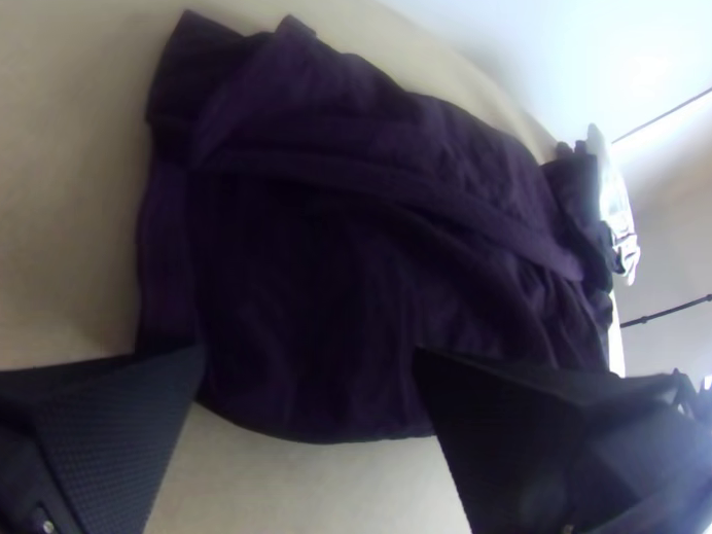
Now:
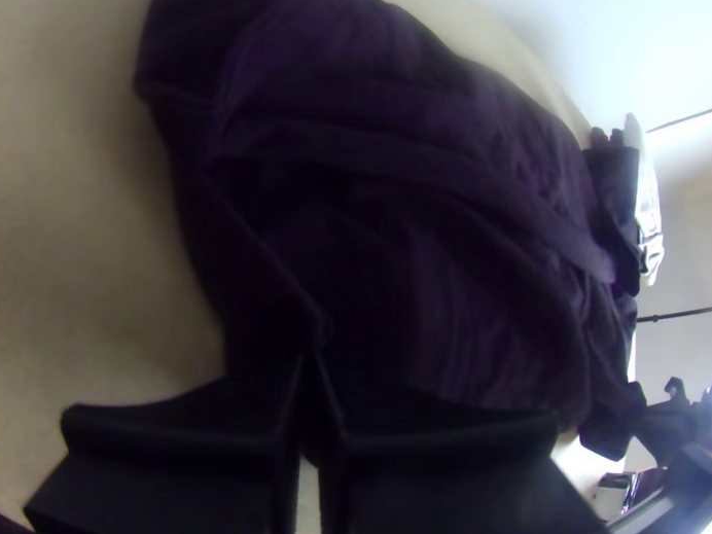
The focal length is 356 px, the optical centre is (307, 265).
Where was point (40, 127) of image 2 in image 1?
[76, 144]
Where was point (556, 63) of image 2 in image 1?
[516, 86]
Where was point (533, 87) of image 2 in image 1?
[488, 109]
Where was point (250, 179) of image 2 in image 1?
[237, 185]
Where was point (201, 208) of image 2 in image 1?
[202, 204]
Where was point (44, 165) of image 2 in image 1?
[81, 172]
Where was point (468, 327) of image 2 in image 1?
[421, 298]
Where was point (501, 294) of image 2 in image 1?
[451, 273]
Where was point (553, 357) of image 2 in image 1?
[511, 331]
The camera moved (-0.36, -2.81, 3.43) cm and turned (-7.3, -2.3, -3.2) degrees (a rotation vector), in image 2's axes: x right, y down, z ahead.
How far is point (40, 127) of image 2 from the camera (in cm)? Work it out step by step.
Same point in image 1: (76, 144)
Lens distortion: too large to triangulate
Depth ~ 8.8 cm
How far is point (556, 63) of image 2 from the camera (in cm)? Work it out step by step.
Same point in image 1: (516, 86)
Lens distortion: too large to triangulate
Depth ~ 51.6 cm
